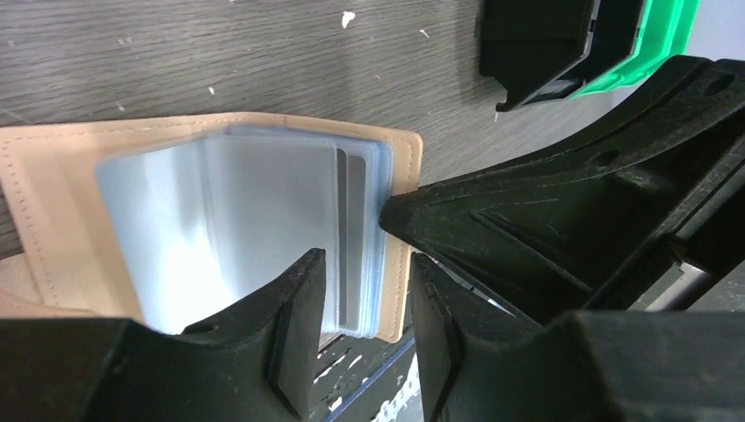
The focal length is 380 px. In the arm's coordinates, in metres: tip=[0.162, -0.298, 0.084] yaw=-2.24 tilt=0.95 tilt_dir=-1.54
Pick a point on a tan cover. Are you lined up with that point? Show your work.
Tan cover: pixel (78, 283)
Spot straight below the gripper: (344, 250)
Error right in the image ~ -0.082 m
Error up in the image ~ -0.004 m
Image right, in the arm's axes = (cos(yaw), sin(yaw)) = (cos(-2.24), sin(-2.24)) = (-0.620, -0.784)
Image up, in the arm's axes = (-sin(yaw), cos(yaw)) = (0.784, -0.620)
Move = error right * image right + error up * image up = -0.082 * (-0.620, -0.784) + (-0.004) * (0.784, -0.620) = (0.048, 0.067) m
Target = tip + move = (0.162, -0.298) + (0.048, 0.067) = (0.210, -0.231) m
Distance to move = sqrt(0.048**2 + 0.067**2) = 0.082 m
Lined up (within 0.02 m)? 0.082 >= 0.02, so no
